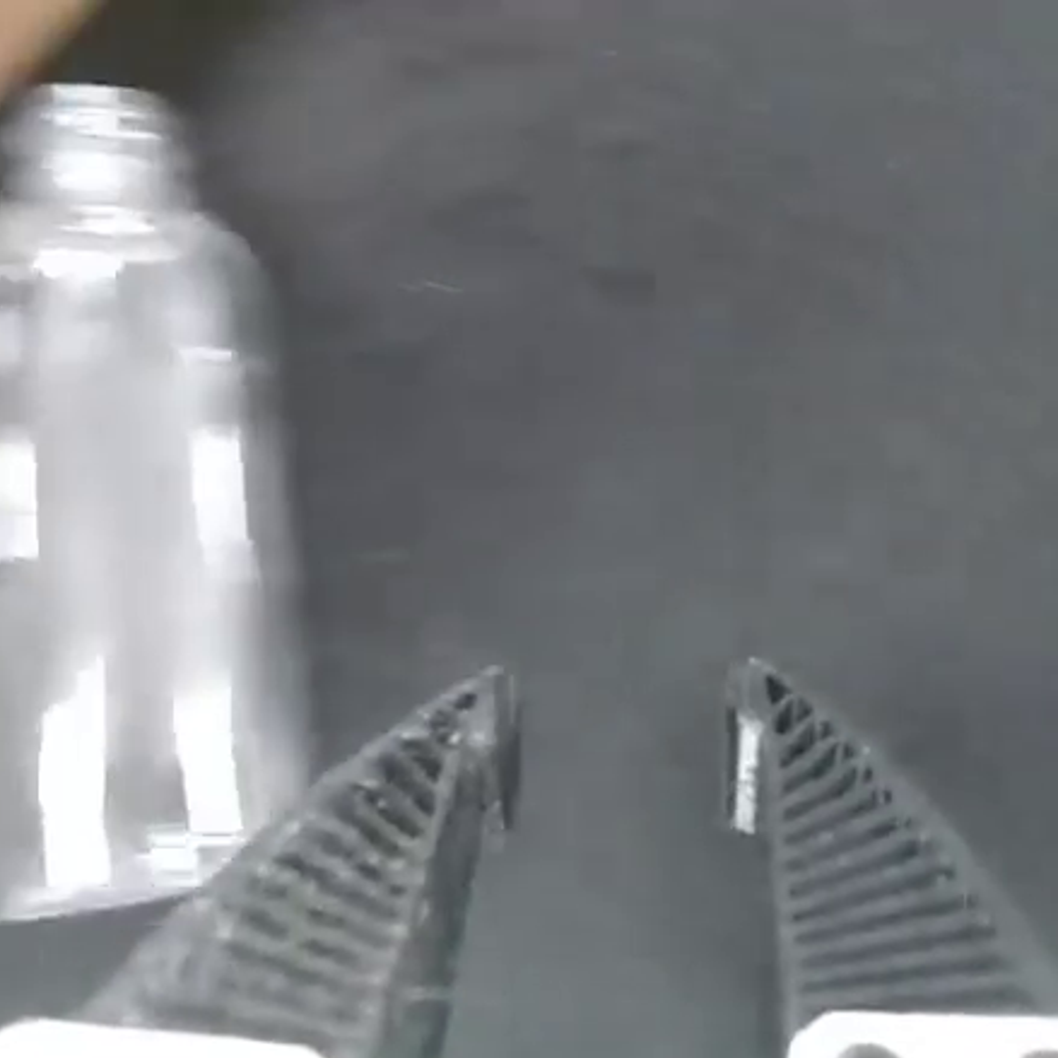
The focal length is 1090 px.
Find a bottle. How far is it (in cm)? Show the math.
Position in the image: (126, 668)
Edges: (84, 86), (141, 899)
Size in the image = √((141 − 84)² + (899 − 86)²) = 815 px
Real size ≈ 13.1 cm
Distance = focal length × real size / size in the image = 1090 × 13.1 / 815 = 17.5 cm
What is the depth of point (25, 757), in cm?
16.5
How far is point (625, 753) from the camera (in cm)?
18.1
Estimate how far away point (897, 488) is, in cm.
19.2
